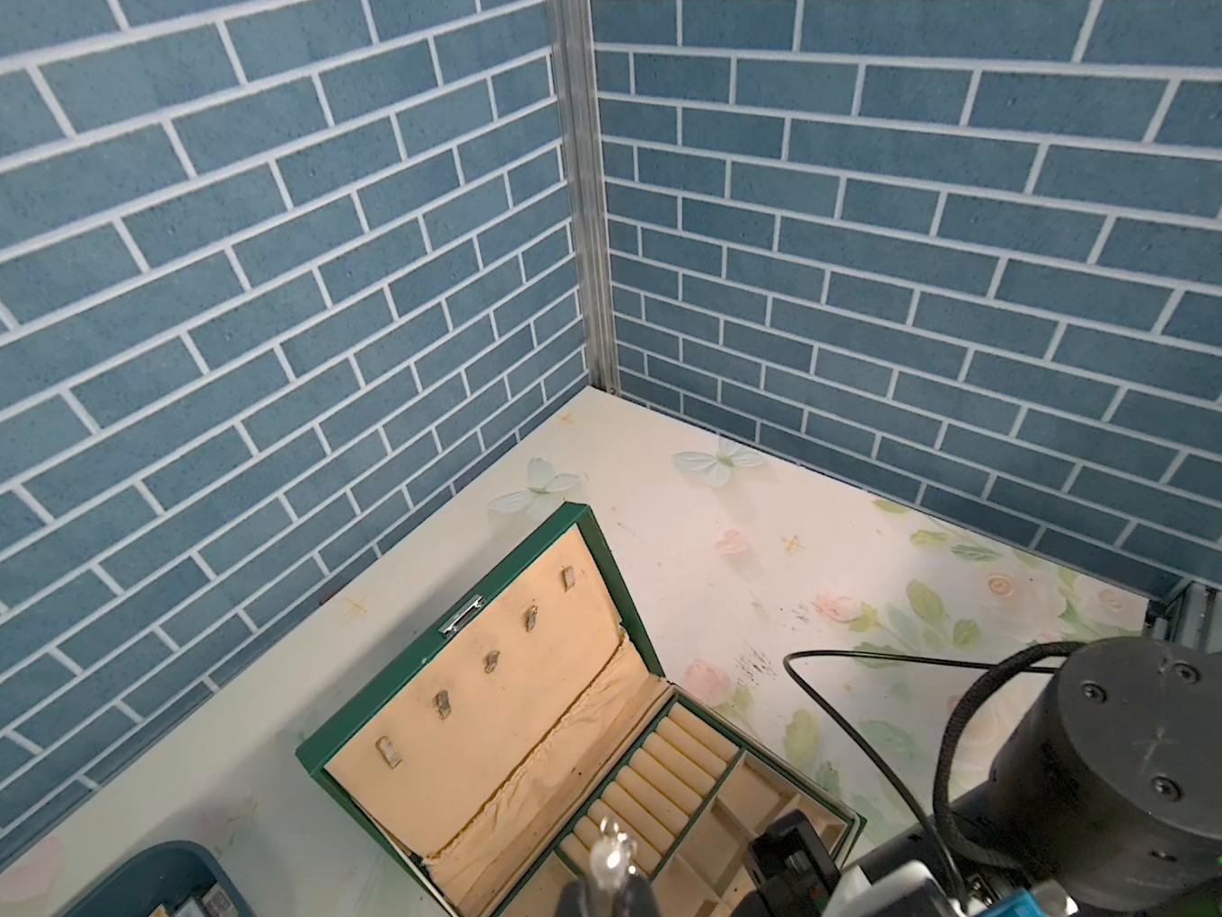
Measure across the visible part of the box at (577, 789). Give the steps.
True span: about 22.5 cm
Opposite edges: (444, 905), (685, 696)
Span in the image = sqrt((685 - 444)^2 + (905 - 696)^2) = 319 px
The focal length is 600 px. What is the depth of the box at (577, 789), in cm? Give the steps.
Depth = focal length * true span / span in the image = 600 * 22.5 / 319 = 42.3 cm
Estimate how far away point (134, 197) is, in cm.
43.0
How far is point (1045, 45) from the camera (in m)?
0.439
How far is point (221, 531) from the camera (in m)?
0.576
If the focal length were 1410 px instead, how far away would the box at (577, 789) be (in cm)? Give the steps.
Depth = focal length * true span / span in the image = 1410 * 22.5 / 319 = 99.5 cm
